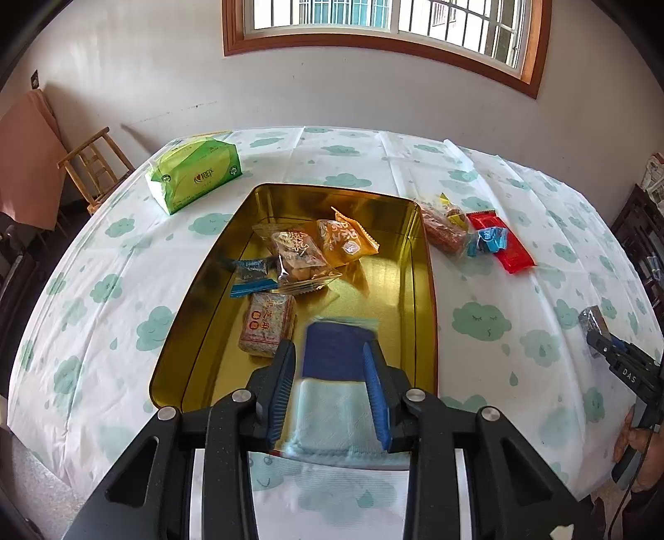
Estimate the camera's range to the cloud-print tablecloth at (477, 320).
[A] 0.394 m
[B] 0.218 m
B
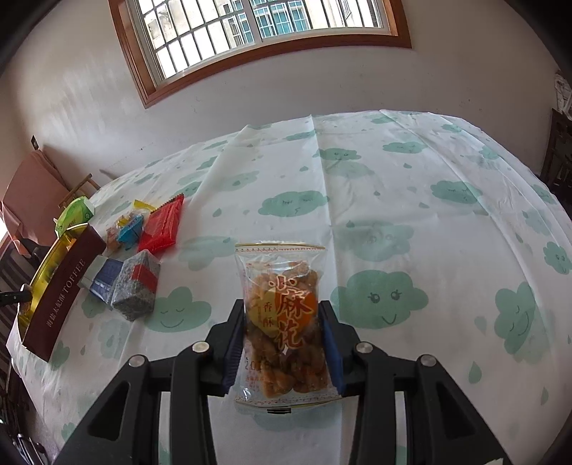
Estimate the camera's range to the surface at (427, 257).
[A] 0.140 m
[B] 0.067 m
A
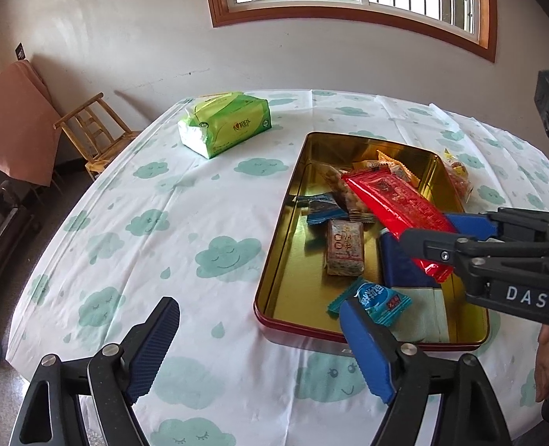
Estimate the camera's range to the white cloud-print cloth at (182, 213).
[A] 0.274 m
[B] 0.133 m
A
